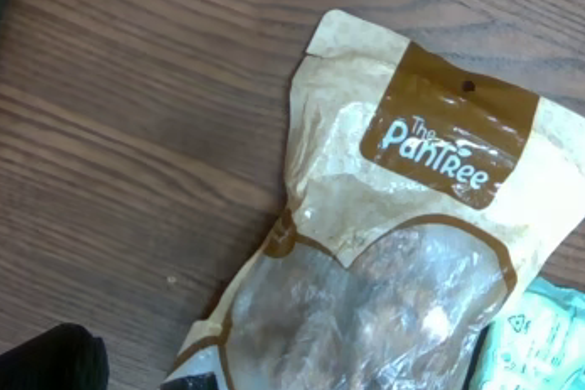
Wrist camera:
Question: To line the hand up with the teal packet located at (552, 375), how far left or right, and how far up or down?
A) left 9.4 centimeters, down 14.1 centimeters
B) right 9.4 centimeters, down 14.1 centimeters
C) left 9.4 centimeters, up 14.1 centimeters
D) right 9.4 centimeters, up 14.1 centimeters
Answer: B) right 9.4 centimeters, down 14.1 centimeters

Question: Which direction, left or right, aligns the end effector with the Pantree pouch located at (442, 167)?
A) left
B) right
Answer: B) right

Question: Give me the depth of the teal packet located at (552, 375).
A) 15.8 centimeters
B) 27.0 centimeters
Answer: B) 27.0 centimeters

Question: fingertips to the Pantree pouch located at (442, 167), forward component along the gripper's pointing direction only?
A) 7.6 centimeters
B) 15.4 centimeters
Answer: B) 15.4 centimeters

